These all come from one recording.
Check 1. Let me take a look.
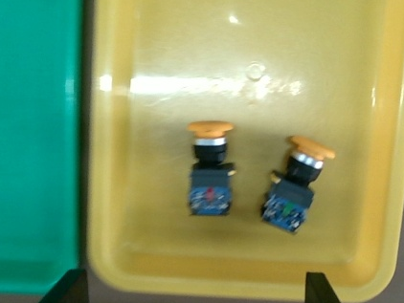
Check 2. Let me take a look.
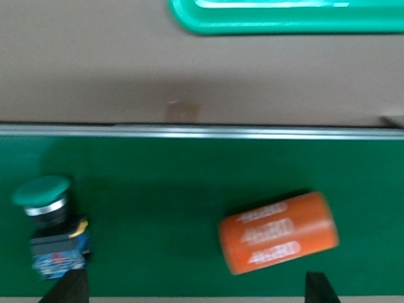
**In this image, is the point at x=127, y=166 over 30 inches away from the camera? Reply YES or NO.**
NO.

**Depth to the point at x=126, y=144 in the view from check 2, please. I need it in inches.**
11.3 inches.

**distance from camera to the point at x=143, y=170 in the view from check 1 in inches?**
13.3 inches.

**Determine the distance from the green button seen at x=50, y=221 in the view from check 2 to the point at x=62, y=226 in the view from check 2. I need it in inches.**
0.4 inches.

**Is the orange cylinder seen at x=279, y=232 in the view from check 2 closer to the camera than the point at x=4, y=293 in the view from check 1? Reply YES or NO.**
YES.

